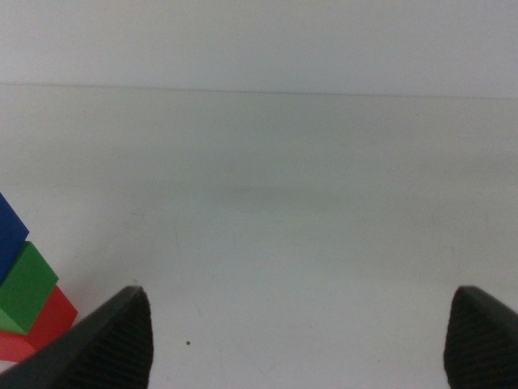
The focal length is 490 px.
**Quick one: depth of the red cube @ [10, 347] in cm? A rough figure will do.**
37

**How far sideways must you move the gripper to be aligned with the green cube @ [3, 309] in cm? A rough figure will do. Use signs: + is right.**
-18

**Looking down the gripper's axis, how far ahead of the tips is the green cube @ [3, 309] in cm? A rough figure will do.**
17

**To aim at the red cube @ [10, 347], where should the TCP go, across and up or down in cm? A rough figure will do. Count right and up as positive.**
(-20, -16)

